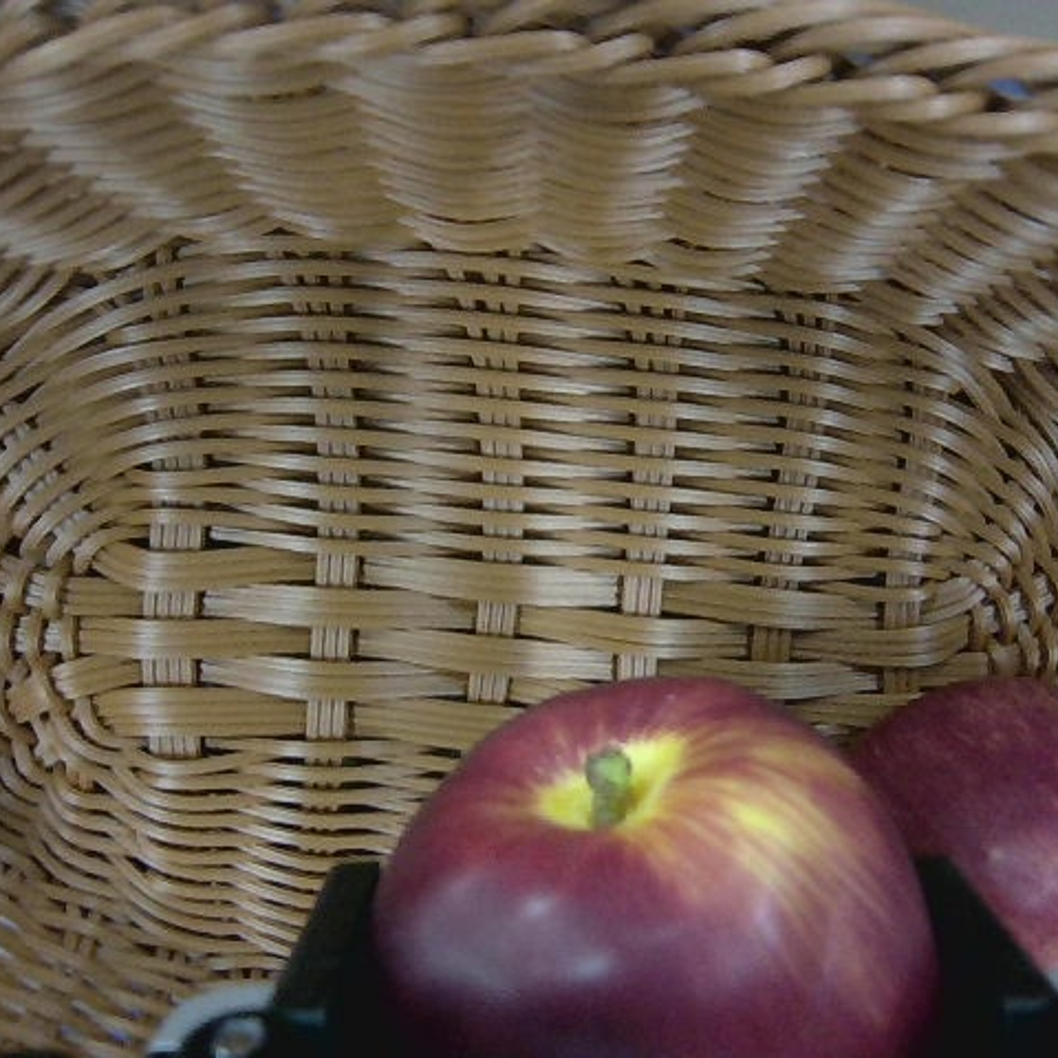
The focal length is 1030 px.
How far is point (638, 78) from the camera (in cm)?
14.6
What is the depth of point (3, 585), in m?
0.21
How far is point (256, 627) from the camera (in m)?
0.21
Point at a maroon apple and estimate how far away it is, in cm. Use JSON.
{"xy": [651, 871], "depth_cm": 12.5}
